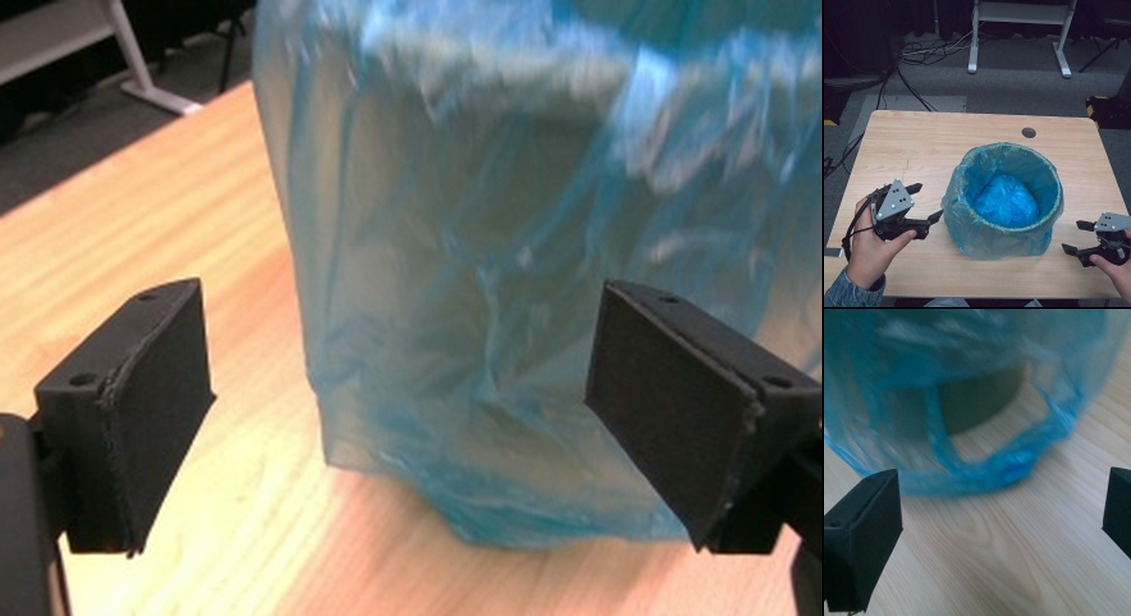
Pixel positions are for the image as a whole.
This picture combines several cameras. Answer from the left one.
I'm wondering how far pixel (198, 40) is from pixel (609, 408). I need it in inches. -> 104.8 inches
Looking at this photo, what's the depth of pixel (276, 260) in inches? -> 14.8 inches
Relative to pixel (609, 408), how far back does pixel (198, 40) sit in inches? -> 86.5 inches
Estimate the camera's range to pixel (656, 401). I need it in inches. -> 3.6 inches
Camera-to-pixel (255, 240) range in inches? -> 15.5 inches
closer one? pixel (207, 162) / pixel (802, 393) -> pixel (802, 393)
